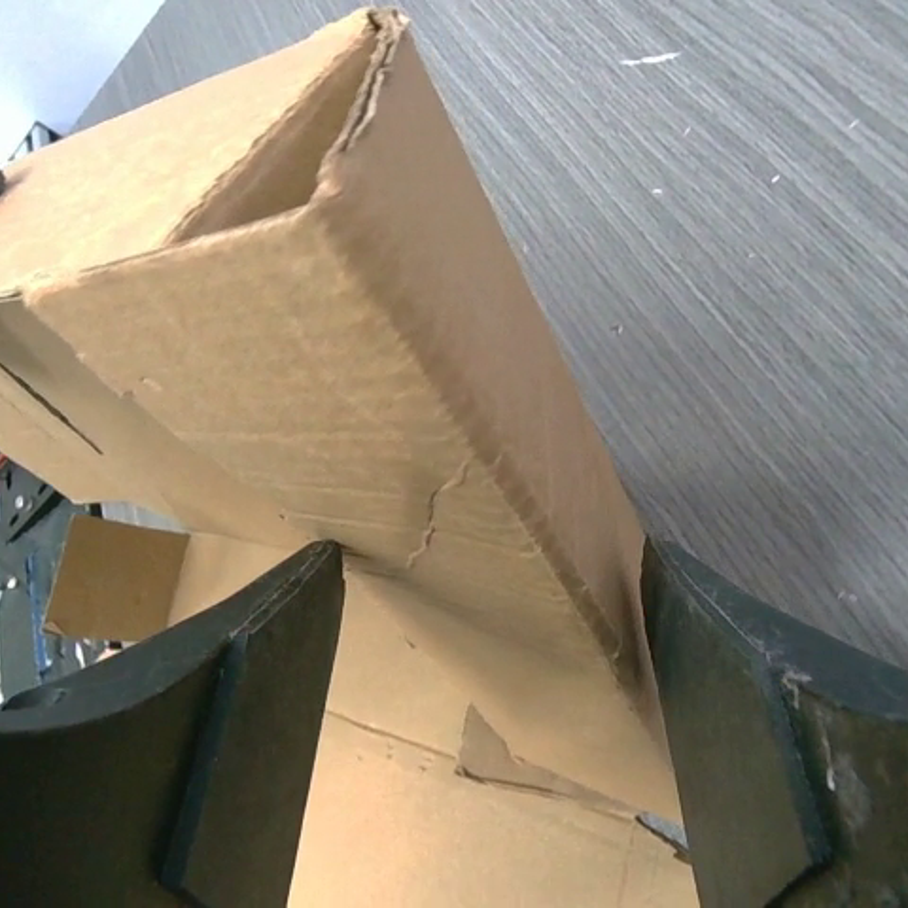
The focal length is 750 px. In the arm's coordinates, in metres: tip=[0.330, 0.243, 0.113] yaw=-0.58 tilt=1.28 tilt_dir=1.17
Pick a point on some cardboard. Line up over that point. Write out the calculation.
Cardboard: pixel (244, 313)
Spot straight below the gripper: (485, 551)
Gap right in the image ≈ 0.014 m (measured in the arm's xy plane; from this camera angle, the point appears left of the landing spot)
Gap up in the image ≈ 0.010 m
Image right, in the arm's axes = (cos(yaw), sin(yaw)) = (cos(-0.58), sin(-0.58)) = (0.836, -0.548)
Image up, in the arm's axes = (-sin(yaw), cos(yaw)) = (0.548, 0.836)
Move = gap right × image right + gap up × image up = 0.014 × (0.836, -0.548) + 0.010 × (0.548, 0.836) = (0.017, 0.001) m
Goal = tip + move = (0.330, 0.243) + (0.017, 0.001) = (0.347, 0.244) m
Distance to move = √(0.017² + 0.001²) = 0.017 m
Already lined up (within 0.02 m)? 0.017 < 0.02, so yes
